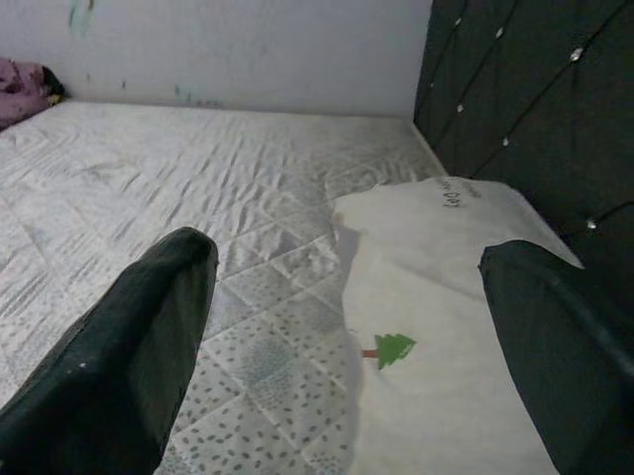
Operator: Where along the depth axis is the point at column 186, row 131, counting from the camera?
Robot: approximately 1238 millimeters
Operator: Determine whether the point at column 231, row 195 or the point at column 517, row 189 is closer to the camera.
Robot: the point at column 517, row 189
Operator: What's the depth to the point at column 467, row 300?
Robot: approximately 415 millimeters
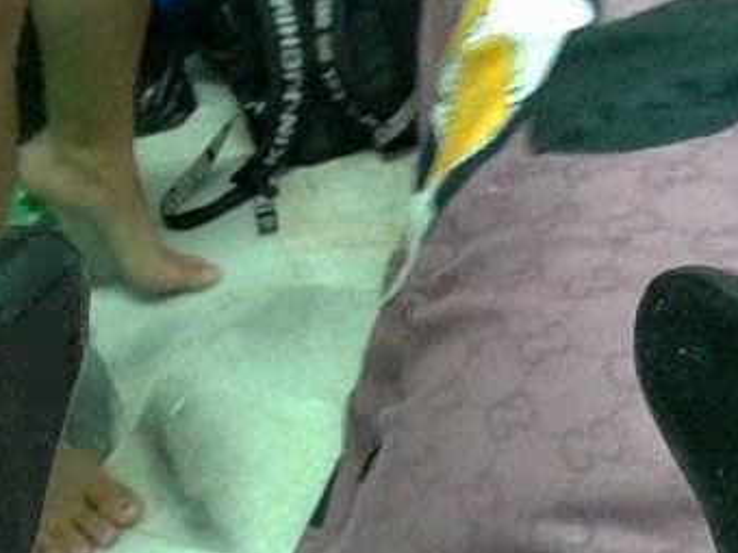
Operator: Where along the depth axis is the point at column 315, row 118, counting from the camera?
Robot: approximately 1019 millimeters
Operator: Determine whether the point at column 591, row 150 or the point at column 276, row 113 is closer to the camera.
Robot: the point at column 591, row 150
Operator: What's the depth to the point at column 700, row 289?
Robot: approximately 96 millimeters
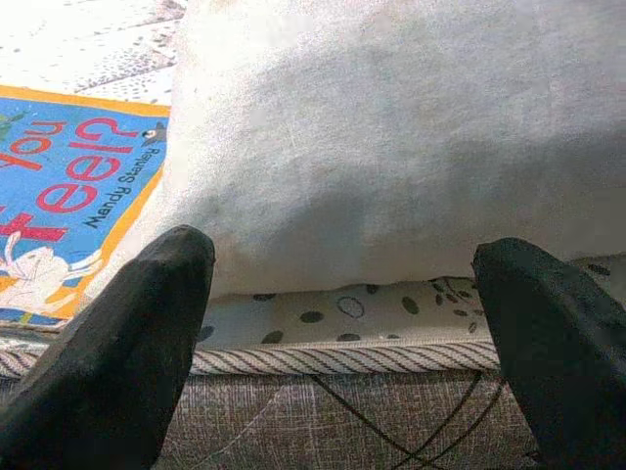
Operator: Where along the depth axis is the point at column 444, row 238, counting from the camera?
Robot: approximately 118 millimeters
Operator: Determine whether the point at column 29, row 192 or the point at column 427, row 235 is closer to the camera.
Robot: the point at column 427, row 235
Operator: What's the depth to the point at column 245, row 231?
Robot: approximately 112 millimeters
